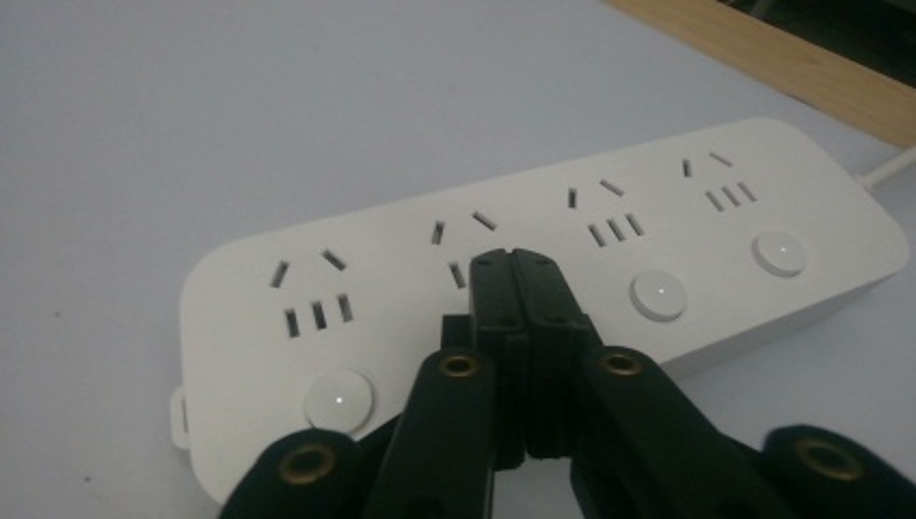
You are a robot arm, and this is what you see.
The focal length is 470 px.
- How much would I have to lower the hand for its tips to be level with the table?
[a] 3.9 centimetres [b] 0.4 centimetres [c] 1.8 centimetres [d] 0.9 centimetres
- [a]
